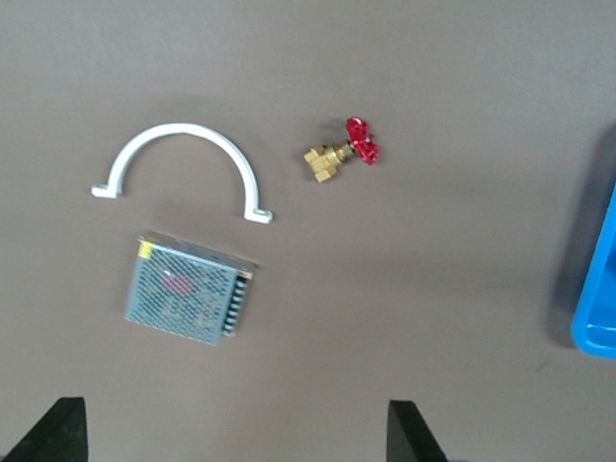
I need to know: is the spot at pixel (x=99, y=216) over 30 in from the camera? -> no
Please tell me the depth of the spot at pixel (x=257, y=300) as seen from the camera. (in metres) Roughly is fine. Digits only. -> 0.61
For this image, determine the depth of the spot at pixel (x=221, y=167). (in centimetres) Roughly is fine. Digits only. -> 56
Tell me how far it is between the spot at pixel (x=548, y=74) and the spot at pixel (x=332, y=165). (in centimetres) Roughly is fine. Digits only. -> 24
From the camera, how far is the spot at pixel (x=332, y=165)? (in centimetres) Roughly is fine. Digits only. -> 54
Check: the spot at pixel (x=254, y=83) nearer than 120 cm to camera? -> yes
